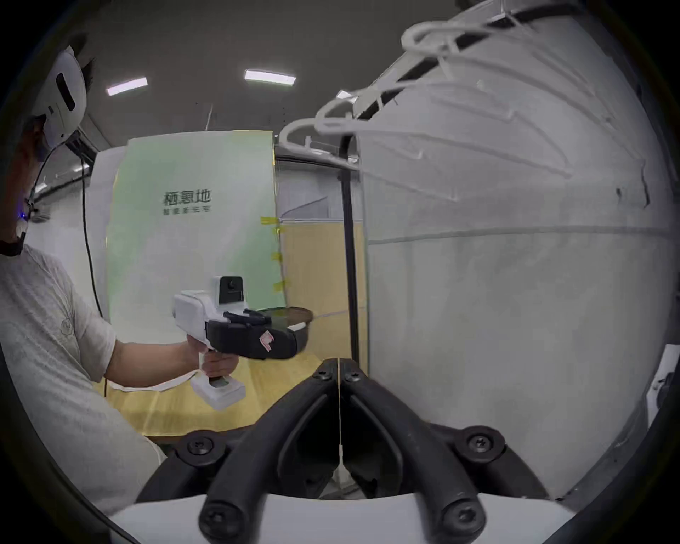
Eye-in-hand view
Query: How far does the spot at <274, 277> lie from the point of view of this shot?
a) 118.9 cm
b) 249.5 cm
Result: a) 118.9 cm
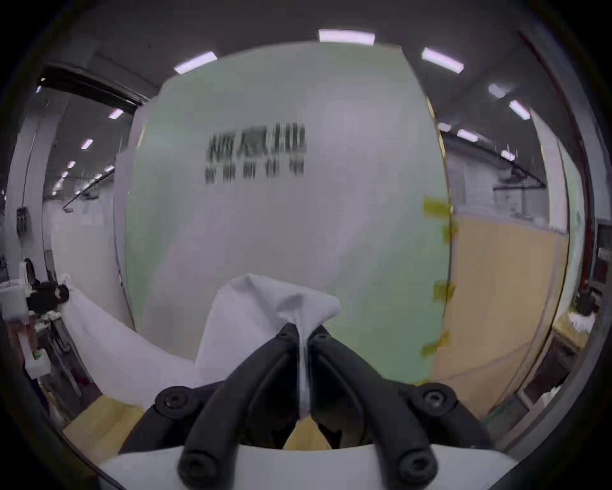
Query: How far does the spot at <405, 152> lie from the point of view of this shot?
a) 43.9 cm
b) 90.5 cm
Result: a) 43.9 cm
